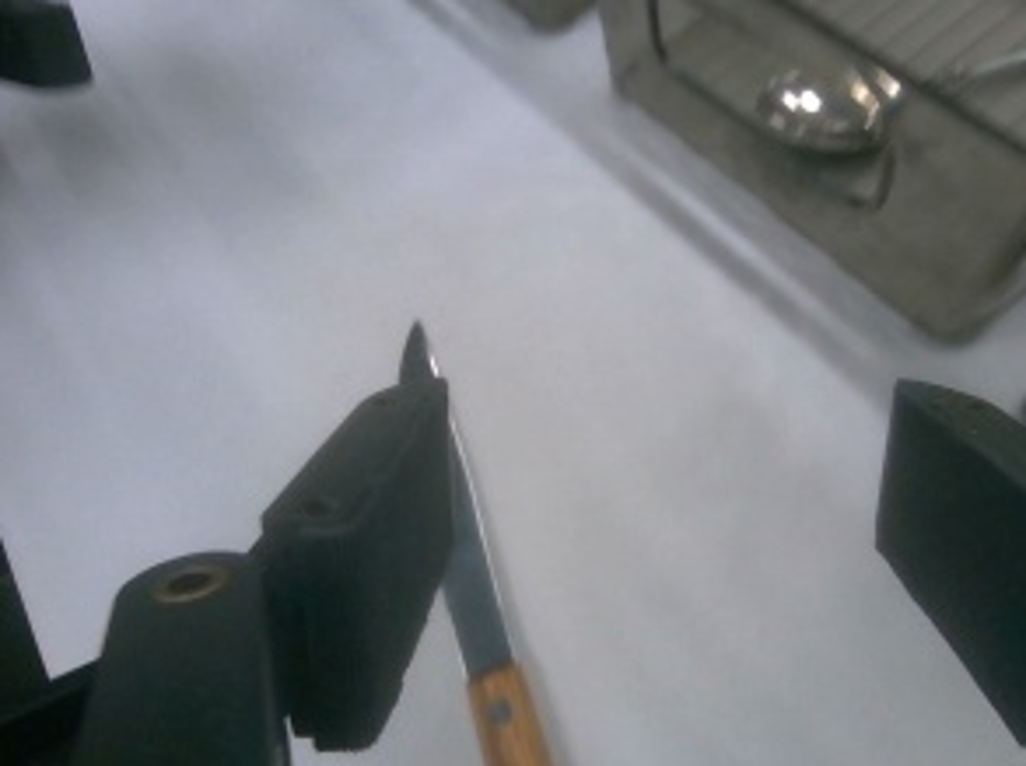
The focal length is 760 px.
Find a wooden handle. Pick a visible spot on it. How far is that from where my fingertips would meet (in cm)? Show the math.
Where the fingertips would meet: pixel (658, 422), depth: about 11.2 cm
Wooden handle: pixel (513, 746), depth: about 16.9 cm
Forward = object depth - fingertip depth = 16.9 - 11.2 = 5.7 cm
Right of the fingertips: about -2.8 cm
Down from the fingertips: about 7.6 cm
Total distance = sqrt(forward^2 + right^2 + down^2) = sqrt(5.7^2 + (-2.8)^2 + 7.6^2) = 9.9 cm
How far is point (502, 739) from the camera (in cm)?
17.0
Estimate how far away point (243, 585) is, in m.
0.065
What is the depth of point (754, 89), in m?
0.244
